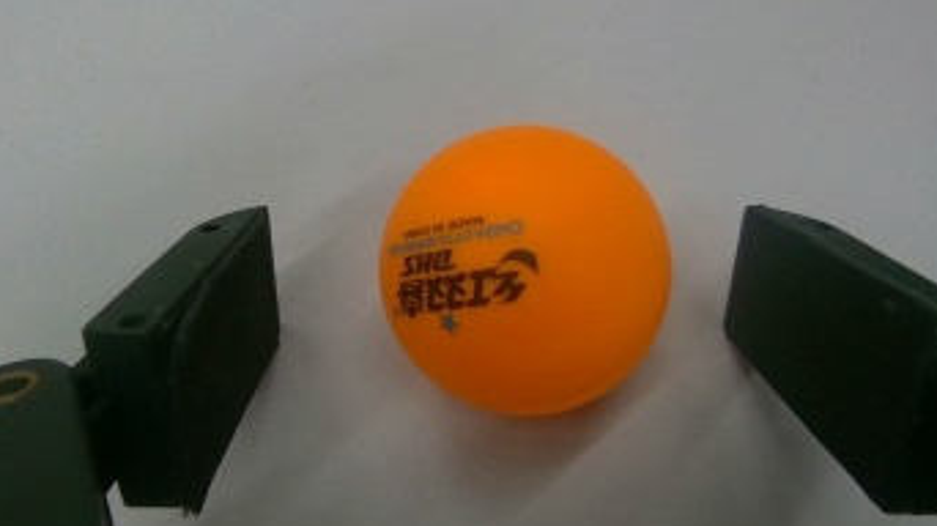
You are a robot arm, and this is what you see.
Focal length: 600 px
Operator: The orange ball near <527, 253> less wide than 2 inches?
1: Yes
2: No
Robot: 1
